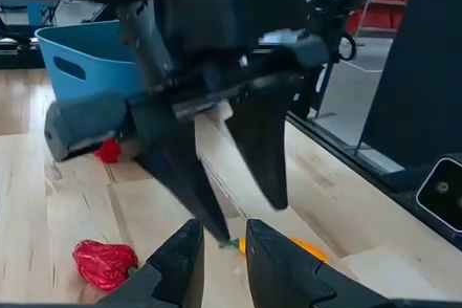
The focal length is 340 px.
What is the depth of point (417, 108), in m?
1.79
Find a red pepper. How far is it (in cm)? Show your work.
Location: (107, 262)
Endpoints: (101, 289), (107, 244)
Apparent size = √((107 − 101)² + (289 − 244)²) = 45 px
Physical size ≈ 2.4 cm
Depth = focal length × physical size / apparent size = 340 × 2.4 / 45 = 18.1 cm
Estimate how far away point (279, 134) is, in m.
0.21
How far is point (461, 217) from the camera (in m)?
0.23
